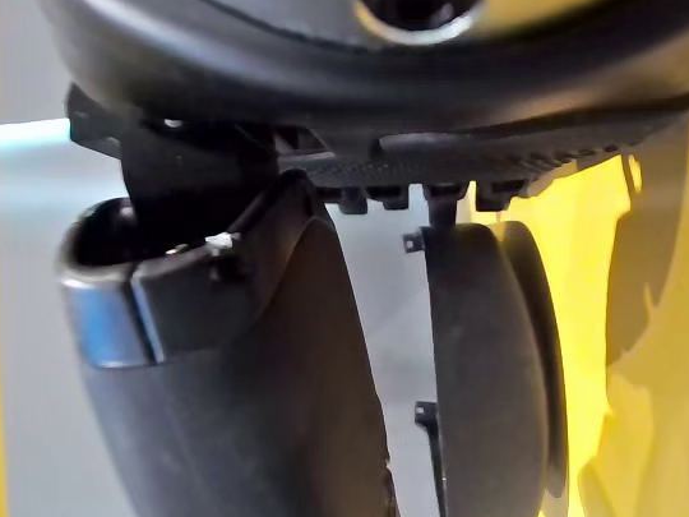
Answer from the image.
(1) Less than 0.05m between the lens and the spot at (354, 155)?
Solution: no
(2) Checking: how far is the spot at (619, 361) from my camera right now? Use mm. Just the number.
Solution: 65
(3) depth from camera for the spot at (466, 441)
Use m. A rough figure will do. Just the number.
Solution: 0.11
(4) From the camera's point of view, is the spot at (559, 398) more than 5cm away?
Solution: yes
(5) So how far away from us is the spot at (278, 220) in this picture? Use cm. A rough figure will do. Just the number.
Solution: 7
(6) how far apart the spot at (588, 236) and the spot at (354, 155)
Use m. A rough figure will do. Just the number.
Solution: 0.05
